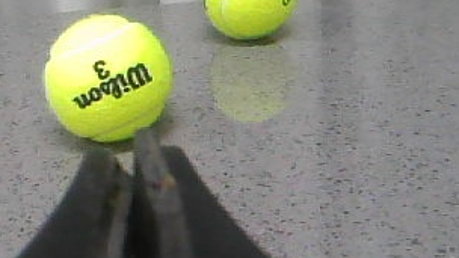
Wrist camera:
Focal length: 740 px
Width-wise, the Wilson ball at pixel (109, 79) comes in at 7cm.
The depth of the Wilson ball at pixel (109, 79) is 37cm.
